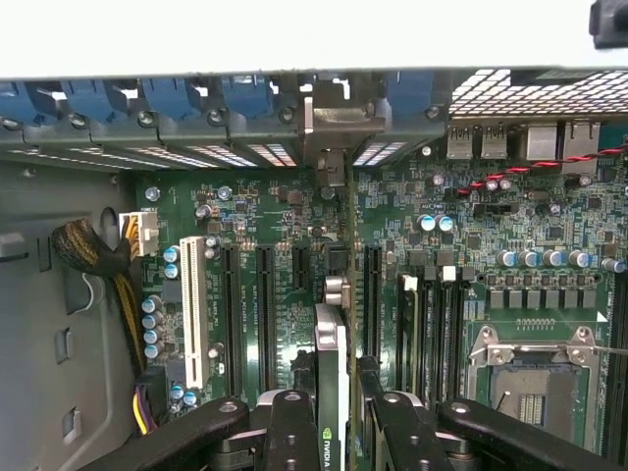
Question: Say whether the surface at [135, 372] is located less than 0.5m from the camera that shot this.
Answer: Yep.

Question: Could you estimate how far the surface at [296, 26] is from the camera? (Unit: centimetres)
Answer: Roughly 6.7cm.

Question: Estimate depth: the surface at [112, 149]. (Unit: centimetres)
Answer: Roughly 13.2cm.

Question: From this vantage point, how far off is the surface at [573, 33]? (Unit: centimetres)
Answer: Roughly 6.7cm.

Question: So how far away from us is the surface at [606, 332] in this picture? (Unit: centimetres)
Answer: Roughly 22.4cm.

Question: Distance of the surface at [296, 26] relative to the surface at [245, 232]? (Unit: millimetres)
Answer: Roughly 164mm.

